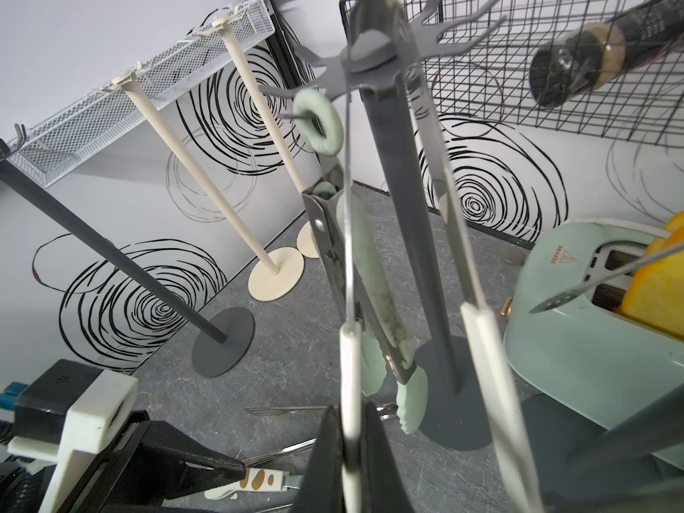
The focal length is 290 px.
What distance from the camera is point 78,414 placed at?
0.522ft

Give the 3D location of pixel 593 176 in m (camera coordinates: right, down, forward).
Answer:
(0.341, -0.101, 0.378)

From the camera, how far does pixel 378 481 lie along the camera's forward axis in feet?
0.206

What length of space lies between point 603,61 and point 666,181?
10.11 inches

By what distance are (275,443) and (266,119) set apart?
48.3cm

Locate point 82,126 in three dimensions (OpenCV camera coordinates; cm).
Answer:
(-41.2, -19.3, 46.5)

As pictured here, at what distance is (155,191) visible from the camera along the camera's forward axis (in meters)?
0.600

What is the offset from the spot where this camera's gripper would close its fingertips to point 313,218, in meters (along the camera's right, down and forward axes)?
(-0.018, -0.069, 0.057)

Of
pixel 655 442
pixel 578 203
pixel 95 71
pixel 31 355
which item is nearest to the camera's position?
pixel 655 442

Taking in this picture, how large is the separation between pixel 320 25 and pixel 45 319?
0.741 meters

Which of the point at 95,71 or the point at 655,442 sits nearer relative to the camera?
the point at 655,442

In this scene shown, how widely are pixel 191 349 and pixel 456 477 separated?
0.531 metres

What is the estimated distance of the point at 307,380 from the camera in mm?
479

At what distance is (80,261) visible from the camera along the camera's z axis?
56.0cm

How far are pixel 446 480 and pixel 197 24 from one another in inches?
31.18

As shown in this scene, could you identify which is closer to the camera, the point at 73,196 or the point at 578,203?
the point at 578,203

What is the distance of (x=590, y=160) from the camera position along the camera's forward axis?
370 mm

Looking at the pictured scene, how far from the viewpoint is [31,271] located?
0.521 meters

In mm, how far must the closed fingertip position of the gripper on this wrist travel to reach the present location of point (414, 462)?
342

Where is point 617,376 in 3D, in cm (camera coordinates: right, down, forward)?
(24.2, 9.8, 24.5)

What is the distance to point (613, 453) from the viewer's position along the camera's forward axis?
0.687 feet

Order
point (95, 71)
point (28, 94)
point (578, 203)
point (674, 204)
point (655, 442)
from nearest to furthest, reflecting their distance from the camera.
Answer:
point (655, 442) < point (674, 204) < point (578, 203) < point (28, 94) < point (95, 71)

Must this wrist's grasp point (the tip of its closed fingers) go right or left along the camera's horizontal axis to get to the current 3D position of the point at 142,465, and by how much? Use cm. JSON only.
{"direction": "left", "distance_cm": 15.2}

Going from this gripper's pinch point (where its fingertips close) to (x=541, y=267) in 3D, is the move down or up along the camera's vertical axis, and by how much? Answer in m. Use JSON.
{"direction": "up", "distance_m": 0.040}

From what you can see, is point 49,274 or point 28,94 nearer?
point 28,94

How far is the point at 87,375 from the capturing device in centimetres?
17.7

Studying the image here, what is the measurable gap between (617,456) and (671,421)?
0.091m
